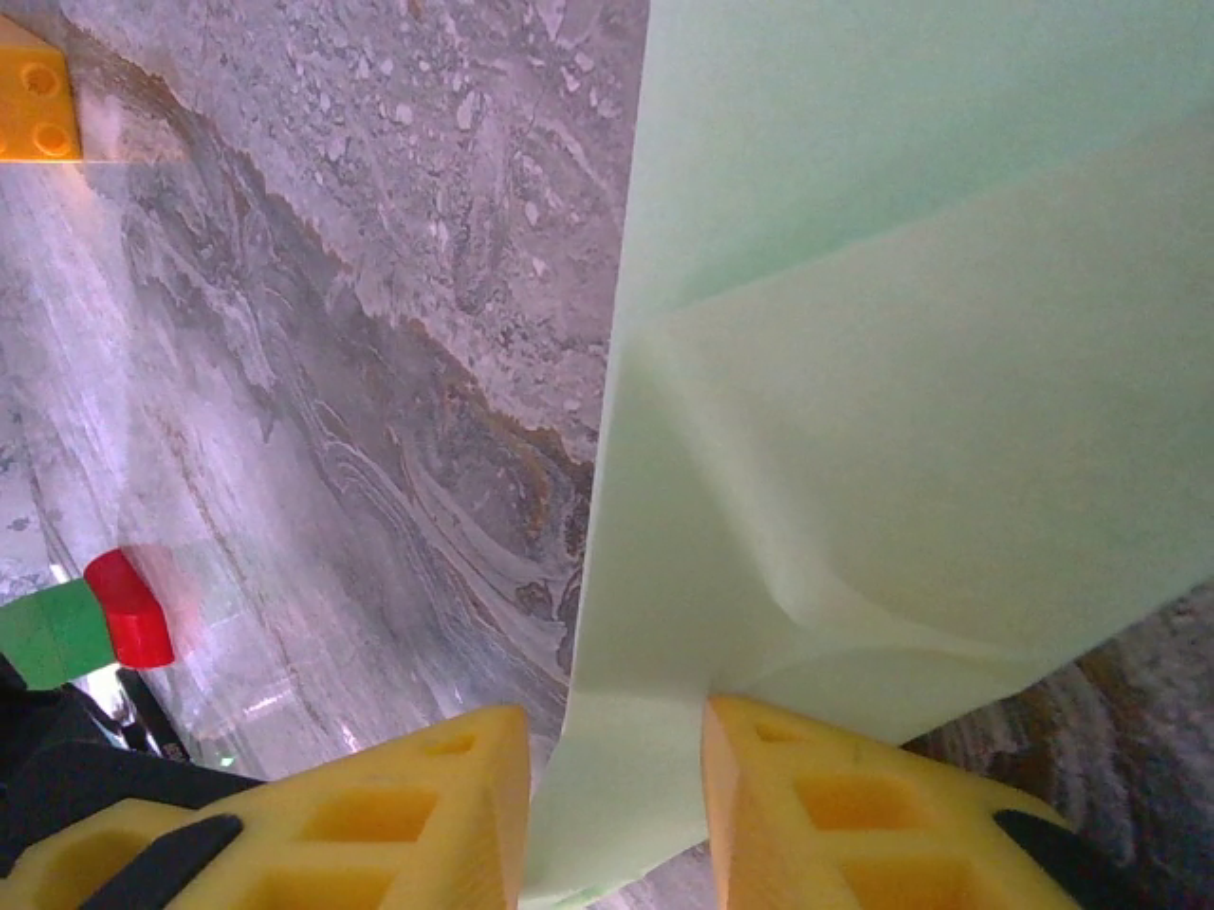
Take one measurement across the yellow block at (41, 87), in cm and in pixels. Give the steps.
Actual size ≈ 3.5 cm
Endpoints: (41, 40), (41, 162)
Size in the image = 162 - 40 = 122 px
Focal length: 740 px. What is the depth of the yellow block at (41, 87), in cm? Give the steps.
Distance from the camera = focal length × actual size / size in the image = 740 × 3.5 / 122 = 21.2 cm
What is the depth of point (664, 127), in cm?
7.7
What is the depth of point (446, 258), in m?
0.114
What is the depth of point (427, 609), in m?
0.149
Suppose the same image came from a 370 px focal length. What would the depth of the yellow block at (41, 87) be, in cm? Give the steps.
Distance from the camera = focal length × actual size / size in the image = 370 × 3.5 / 122 = 10.6 cm
